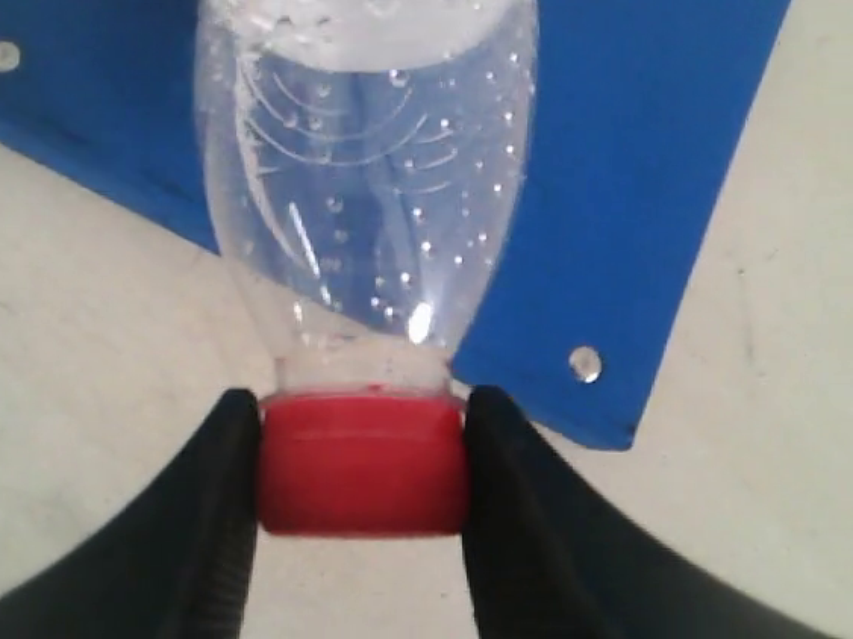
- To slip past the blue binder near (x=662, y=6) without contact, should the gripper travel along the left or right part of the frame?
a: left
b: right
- a: left
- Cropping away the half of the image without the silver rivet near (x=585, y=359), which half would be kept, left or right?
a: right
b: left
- a: right
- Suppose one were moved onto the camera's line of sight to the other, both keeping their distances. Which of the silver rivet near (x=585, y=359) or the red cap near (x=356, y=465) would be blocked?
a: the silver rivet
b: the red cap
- a: the silver rivet
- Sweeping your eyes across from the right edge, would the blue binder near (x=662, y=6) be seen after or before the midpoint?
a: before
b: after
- a: before
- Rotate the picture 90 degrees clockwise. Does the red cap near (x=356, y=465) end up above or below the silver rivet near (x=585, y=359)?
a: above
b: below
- a: above
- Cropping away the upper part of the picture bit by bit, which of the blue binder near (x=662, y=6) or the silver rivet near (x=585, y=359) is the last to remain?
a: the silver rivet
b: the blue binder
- a: the silver rivet
